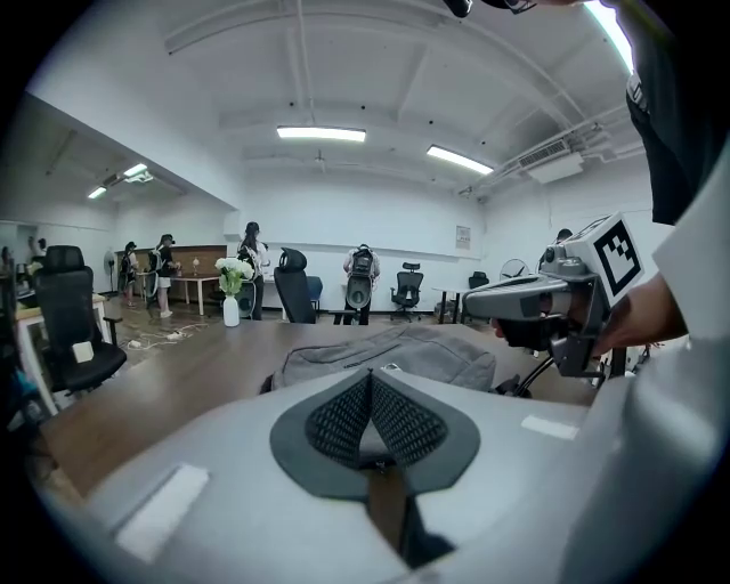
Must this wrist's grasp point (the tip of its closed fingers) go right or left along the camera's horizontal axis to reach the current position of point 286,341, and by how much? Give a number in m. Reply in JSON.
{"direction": "left", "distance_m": 0.286}

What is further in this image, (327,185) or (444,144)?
(327,185)

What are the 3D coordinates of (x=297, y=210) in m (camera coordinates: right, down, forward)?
(-1.439, -1.610, 3.222)

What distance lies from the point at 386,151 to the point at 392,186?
0.82 metres

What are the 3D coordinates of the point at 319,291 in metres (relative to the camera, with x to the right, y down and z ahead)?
(-0.923, 0.058, 3.296)

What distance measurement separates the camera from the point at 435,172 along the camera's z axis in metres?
3.29

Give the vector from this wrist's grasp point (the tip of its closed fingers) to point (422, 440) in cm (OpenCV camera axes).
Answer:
(1.5, 1.0, -5.4)

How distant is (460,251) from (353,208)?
281.7 centimetres

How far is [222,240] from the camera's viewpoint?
2.95 meters

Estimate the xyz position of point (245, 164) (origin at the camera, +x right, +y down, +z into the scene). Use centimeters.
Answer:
(-257.0, -262.8, 272.4)

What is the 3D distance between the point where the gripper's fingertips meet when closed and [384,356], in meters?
0.29

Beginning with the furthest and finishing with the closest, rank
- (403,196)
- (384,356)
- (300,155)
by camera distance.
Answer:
(403,196)
(300,155)
(384,356)

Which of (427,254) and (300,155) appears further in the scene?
(427,254)

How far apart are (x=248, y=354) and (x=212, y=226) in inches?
162.91

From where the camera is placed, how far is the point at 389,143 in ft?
8.36

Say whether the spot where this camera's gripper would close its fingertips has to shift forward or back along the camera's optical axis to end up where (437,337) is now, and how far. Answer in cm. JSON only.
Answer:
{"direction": "forward", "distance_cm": 32.1}

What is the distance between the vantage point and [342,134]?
182.1cm

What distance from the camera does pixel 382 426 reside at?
0.279ft

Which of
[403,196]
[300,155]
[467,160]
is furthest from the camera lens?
[403,196]

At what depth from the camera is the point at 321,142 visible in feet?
8.25

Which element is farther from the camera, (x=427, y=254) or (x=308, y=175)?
(x=427, y=254)

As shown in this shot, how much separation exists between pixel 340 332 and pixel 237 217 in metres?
3.75

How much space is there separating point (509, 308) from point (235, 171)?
4.21 metres

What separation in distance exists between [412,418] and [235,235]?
4147 mm

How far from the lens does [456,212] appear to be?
3856mm

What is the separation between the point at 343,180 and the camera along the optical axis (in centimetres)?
330.4

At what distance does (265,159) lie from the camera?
264.7cm
